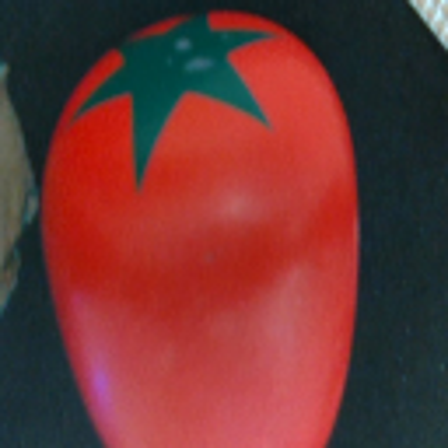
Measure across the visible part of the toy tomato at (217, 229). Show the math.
Real size ≈ 4.6 cm
Edge pixels: (43, 229), (355, 229)
Size in pixels = 355 − 43 = 312 px
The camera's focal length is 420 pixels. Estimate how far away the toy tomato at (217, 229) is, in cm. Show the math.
Depth = focal length × real size ÷ size in pixels = 420 × 4.6 ÷ 312 = 6.2 cm
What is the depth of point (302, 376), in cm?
6.3
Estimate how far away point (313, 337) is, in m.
0.063
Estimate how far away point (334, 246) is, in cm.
6.3
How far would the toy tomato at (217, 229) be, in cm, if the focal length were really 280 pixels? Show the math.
Depth = focal length × real size ÷ size in pixels = 280 × 4.6 ÷ 312 = 4.1 cm
